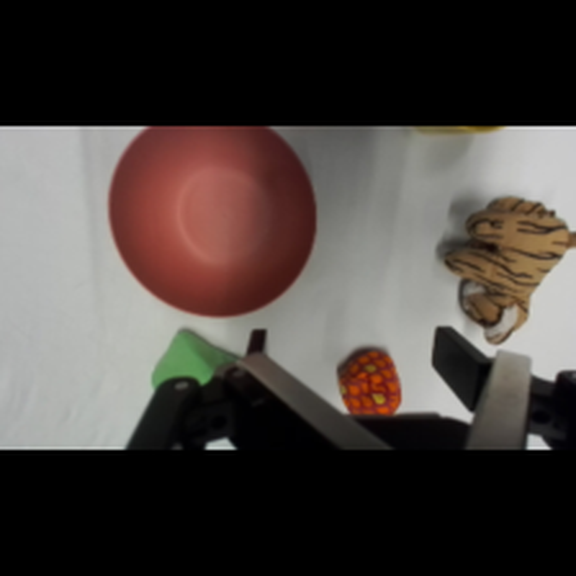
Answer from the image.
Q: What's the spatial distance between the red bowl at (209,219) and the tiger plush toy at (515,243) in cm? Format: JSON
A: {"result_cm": 28.4}
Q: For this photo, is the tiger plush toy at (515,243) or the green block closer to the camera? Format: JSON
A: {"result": "tiger plush toy"}
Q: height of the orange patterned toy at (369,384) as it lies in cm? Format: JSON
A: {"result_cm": 5.8}
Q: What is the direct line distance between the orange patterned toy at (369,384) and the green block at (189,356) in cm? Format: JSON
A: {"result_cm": 19.1}
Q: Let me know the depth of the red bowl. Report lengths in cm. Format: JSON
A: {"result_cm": 31.5}
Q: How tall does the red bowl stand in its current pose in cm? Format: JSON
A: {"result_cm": 5.4}
